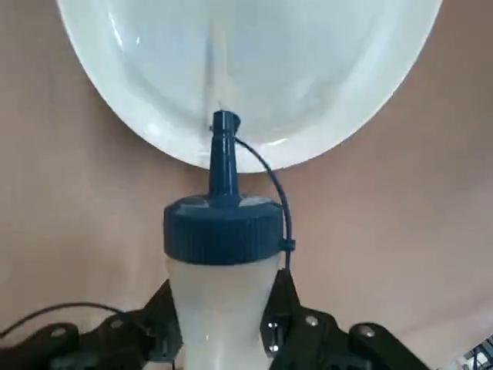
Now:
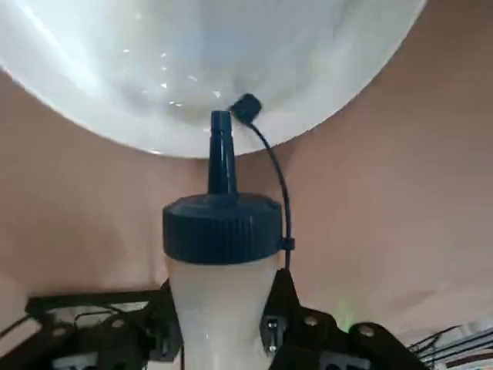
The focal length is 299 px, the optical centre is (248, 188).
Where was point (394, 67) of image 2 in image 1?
[389, 103]
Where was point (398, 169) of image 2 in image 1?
[389, 194]
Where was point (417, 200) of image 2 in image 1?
[402, 225]
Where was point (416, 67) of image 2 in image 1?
[405, 104]
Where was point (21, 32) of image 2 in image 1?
[106, 50]
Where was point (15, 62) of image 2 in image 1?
[97, 72]
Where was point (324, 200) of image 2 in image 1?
[326, 225]
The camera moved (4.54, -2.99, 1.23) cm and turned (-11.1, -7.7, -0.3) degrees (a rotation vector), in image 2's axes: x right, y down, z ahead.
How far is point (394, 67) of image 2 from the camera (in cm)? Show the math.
In image 1: (389, 103)
Lens distortion: small
Without the rotation = (389, 103) rotated by (11.1, 7.7, 0.3) degrees = (457, 26)
Disparity in x = 457 - 394 = 63 px
Pixels from centre = 457 - 248 = 209 px
Depth = (focal length * move right - pixels from centre * move ahead) / disparity = (299 * 4.54 - 209 * 1.23) / 63 = (1357.46 - 257.07) / 63 = 1100.39 / 63 = 17.5 cm
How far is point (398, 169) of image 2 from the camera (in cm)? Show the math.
In image 1: (389, 194)
Lens distortion: small
Without the rotation = (389, 194) rotated by (11.1, 7.7, 0.3) degrees = (445, 135)
Disparity in x = 445 - 398 = 47 px
Pixels from centre = 445 - 248 = 197 px
Depth = (focal length * move right - pixels from centre * move ahead) / disparity = (299 * 4.54 - 197 * 1.23) / 47 = (1357.46 - 242.31) / 47 = 1115.15 / 47 = 23.7 cm
